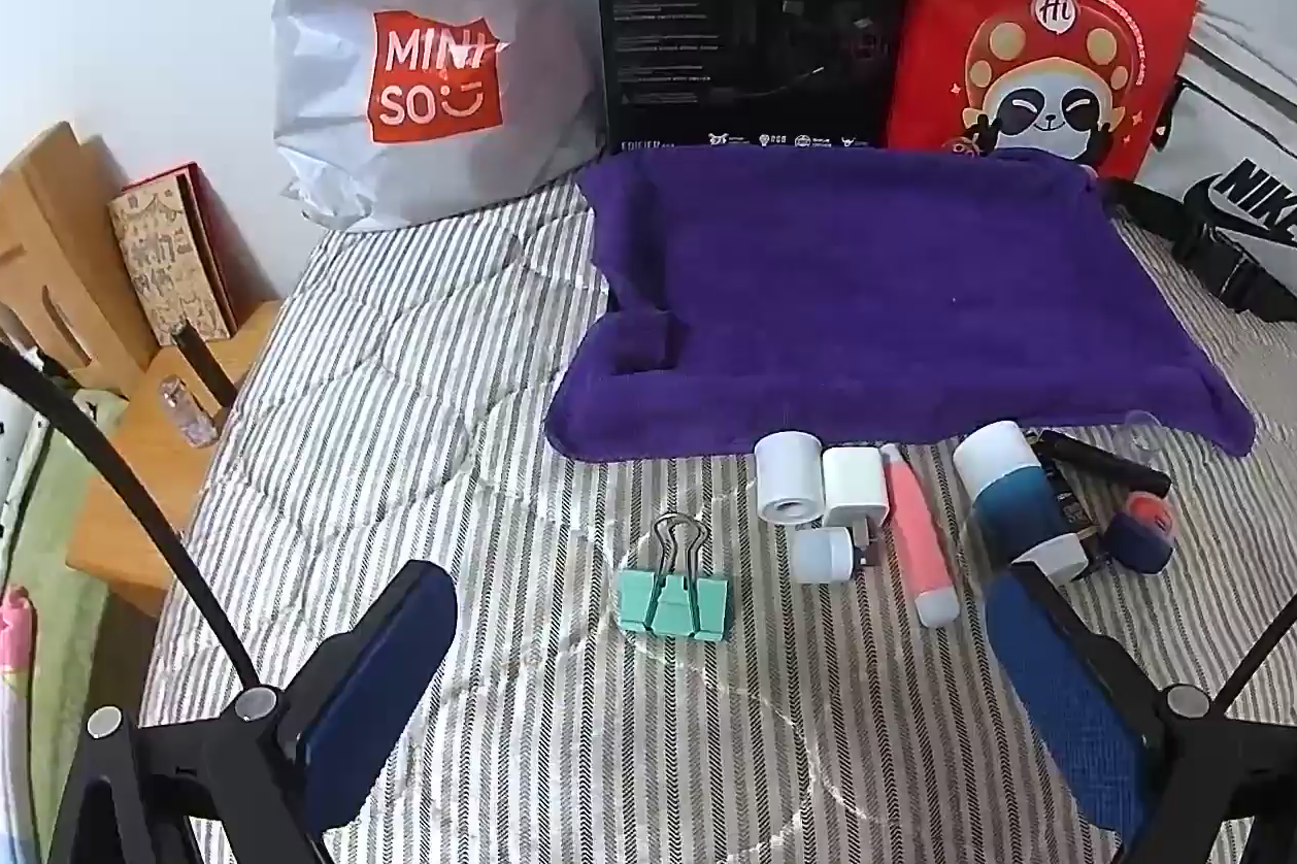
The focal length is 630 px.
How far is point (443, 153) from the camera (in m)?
0.355
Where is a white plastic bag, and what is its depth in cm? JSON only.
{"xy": [432, 75], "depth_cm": 31.0}
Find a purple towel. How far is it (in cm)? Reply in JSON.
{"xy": [844, 295], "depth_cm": 35.7}
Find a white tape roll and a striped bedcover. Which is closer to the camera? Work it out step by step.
White tape roll: at (787, 458), depth ≈ 26.2 cm
Striped bedcover: at (822, 806), depth ≈ 19.2 cm
Depths: 19.2 < 26.2
Closer to the camera: striped bedcover
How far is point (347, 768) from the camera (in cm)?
6.3
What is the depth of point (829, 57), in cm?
39.6
